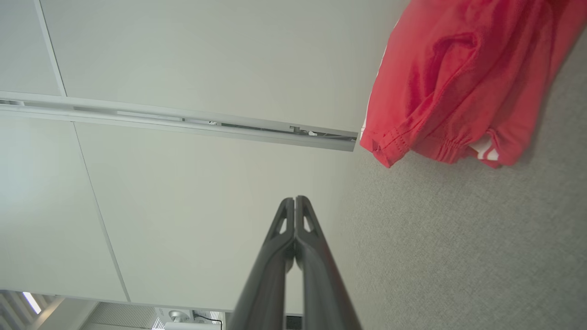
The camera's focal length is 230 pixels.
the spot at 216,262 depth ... 93.8 centimeters
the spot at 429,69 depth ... 16.2 centimeters
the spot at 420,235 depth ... 23.6 centimeters
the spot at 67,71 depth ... 60.6 centimeters
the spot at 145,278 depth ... 98.8 centimeters
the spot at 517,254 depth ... 14.5 centimeters
